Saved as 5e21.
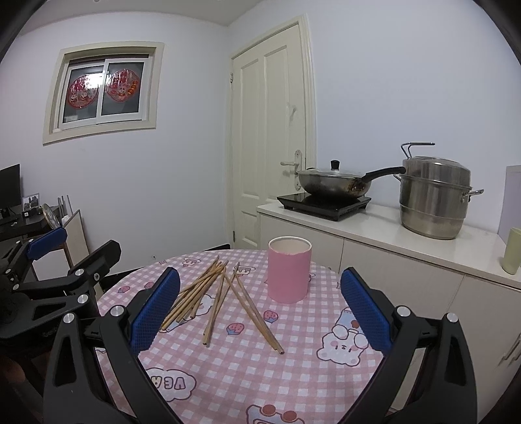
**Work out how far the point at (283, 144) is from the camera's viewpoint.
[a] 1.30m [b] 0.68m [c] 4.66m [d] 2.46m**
[a]

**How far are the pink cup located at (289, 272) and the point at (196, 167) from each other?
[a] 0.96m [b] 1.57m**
[b]

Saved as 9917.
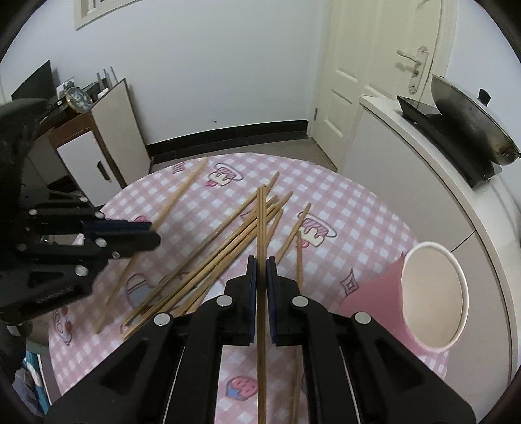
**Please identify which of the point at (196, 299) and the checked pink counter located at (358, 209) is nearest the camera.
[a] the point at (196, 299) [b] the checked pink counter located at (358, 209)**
[a]

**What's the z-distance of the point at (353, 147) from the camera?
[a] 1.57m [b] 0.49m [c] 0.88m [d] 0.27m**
[b]

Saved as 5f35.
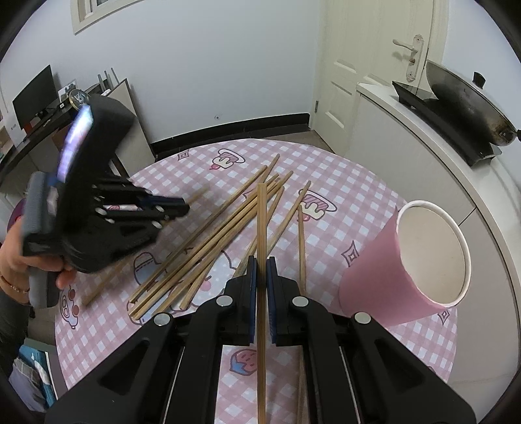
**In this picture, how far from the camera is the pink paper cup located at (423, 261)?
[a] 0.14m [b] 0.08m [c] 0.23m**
[a]

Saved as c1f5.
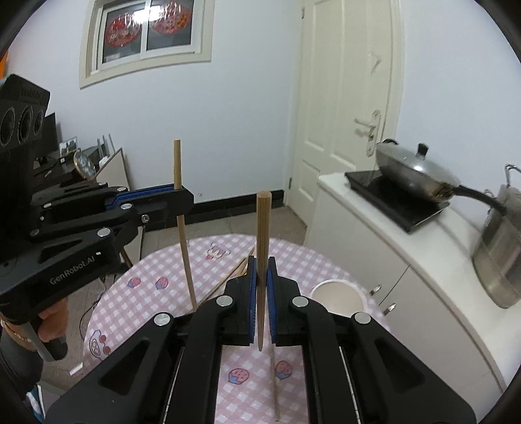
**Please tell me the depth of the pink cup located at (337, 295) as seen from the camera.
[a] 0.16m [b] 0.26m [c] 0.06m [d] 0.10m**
[b]

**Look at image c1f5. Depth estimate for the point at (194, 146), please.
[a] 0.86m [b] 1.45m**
[b]

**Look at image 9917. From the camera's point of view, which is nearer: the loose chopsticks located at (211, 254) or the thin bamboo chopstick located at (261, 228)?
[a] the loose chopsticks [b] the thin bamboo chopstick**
[b]

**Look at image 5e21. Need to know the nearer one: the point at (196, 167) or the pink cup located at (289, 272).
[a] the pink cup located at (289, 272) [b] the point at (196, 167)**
[a]

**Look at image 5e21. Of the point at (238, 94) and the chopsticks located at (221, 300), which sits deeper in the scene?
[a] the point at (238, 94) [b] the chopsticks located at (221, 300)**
[a]

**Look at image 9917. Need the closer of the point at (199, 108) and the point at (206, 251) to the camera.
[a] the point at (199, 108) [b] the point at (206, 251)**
[b]

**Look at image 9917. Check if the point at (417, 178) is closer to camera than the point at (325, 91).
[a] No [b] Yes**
[b]

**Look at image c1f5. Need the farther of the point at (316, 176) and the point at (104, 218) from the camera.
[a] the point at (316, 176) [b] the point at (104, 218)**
[a]

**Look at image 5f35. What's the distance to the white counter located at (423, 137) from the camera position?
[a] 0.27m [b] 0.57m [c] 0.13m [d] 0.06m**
[a]

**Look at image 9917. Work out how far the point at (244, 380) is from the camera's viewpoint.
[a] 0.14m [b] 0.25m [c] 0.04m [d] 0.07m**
[a]

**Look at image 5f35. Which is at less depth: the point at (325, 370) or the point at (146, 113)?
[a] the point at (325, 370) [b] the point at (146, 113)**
[a]

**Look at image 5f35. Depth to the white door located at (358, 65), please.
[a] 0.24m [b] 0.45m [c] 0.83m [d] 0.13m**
[c]

